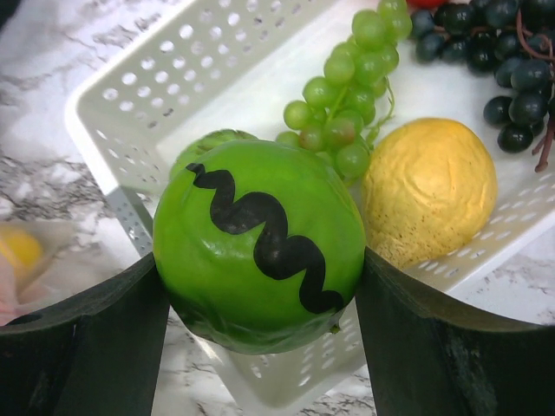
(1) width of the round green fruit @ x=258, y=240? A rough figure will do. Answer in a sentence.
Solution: Measured across, the round green fruit @ x=258, y=240 comes to 7 centimeters.
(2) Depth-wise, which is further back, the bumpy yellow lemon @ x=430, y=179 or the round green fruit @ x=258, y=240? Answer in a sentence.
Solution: Between the bumpy yellow lemon @ x=430, y=179 and the round green fruit @ x=258, y=240, the object deeper in the scene is the bumpy yellow lemon.
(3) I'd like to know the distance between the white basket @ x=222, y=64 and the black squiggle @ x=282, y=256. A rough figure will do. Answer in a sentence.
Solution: The distance separating the white basket @ x=222, y=64 and the black squiggle @ x=282, y=256 is roughly 19 centimeters.
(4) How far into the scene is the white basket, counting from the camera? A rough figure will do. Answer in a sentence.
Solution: Seen from the camera, the white basket lies at a depth of 24 centimeters.
